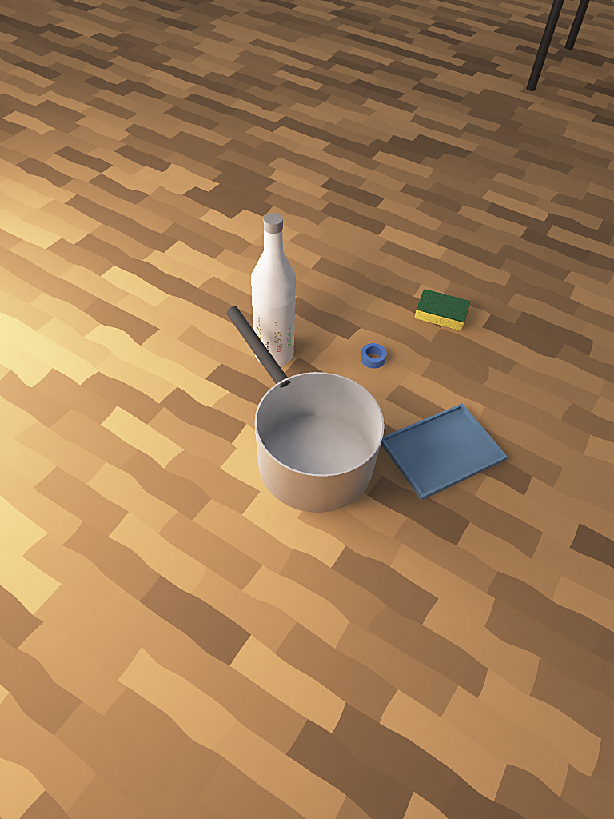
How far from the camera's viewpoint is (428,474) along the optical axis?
3.355 ft

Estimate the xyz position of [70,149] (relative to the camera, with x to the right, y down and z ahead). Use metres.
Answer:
(-0.618, -0.678, 1.597)

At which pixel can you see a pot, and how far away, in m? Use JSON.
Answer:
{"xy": [313, 433], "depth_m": 1.064}

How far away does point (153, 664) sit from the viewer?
32.49 inches

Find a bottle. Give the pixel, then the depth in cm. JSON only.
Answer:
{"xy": [274, 293], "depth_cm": 101.8}

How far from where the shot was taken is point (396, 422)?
3.578 feet

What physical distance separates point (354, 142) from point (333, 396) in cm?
95.3

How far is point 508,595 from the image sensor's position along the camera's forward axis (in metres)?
0.903

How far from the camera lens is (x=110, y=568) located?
905 millimetres

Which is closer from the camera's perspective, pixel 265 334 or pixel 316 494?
pixel 316 494

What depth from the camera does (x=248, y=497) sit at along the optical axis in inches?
38.83

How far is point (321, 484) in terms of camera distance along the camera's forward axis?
901 mm

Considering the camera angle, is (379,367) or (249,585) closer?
(249,585)

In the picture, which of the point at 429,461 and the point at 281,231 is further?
the point at 429,461

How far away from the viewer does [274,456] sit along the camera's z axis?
1.032m

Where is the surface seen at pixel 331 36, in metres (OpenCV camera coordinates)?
(0.084, -1.280, 2.097)

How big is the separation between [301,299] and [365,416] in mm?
372

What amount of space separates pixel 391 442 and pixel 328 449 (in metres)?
0.112

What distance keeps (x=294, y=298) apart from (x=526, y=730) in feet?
2.406
